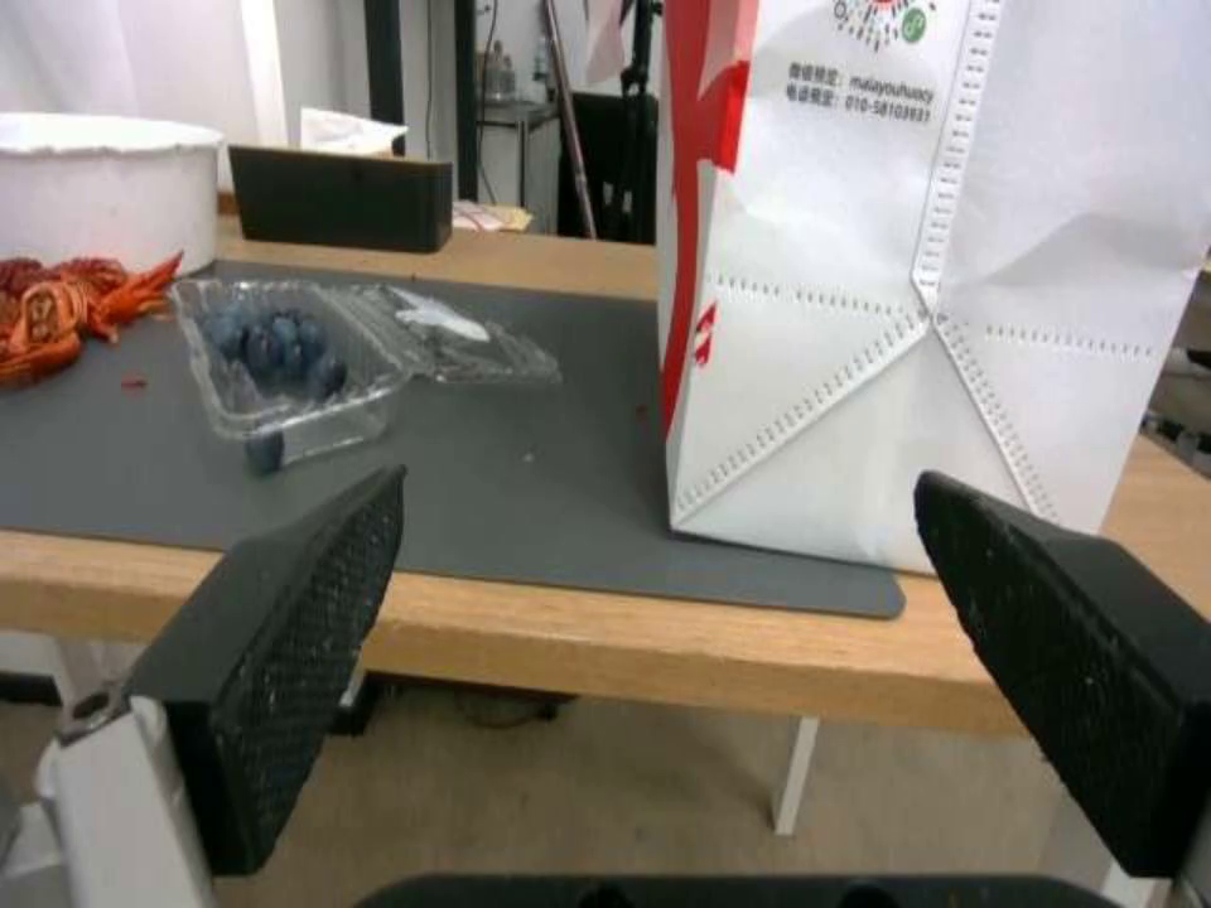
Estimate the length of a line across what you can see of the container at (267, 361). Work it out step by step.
Real size ≈ 10.9 cm
Opposite edges: (198, 384), (381, 326)
Size in the image = sqrt((381 - 198)^2 + (384 - 326)^2) = 192 px
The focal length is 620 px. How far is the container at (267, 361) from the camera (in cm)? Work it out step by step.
Distance from the camera = focal length * real size / size in the image = 620 * 10.9 / 192 = 35.2 cm
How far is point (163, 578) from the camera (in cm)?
25.8
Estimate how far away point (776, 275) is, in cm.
25.1
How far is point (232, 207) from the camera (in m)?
0.787
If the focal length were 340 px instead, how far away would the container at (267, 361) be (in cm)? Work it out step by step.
Distance from the camera = focal length * real size / size in the image = 340 * 10.9 / 192 = 19.3 cm
